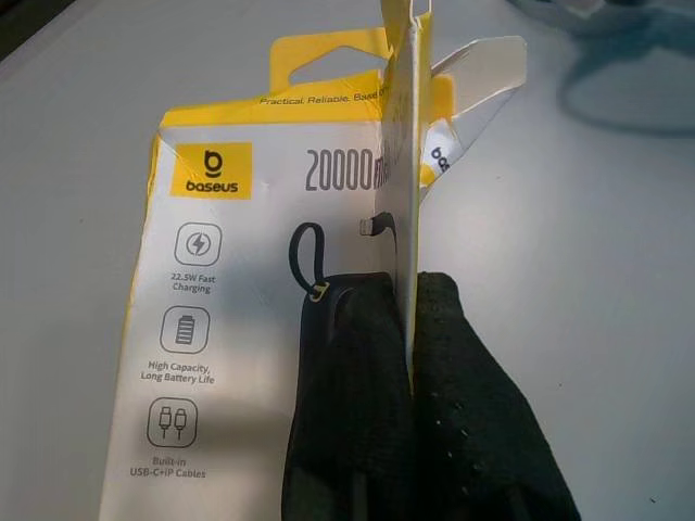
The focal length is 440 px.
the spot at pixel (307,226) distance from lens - 0.125 meters.
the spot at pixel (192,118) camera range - 0.120 meters.
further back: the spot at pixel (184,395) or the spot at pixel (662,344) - The spot at pixel (662,344).
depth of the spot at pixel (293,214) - 0.125 meters.
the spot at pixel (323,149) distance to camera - 0.123 meters.
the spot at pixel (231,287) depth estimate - 0.120 meters.
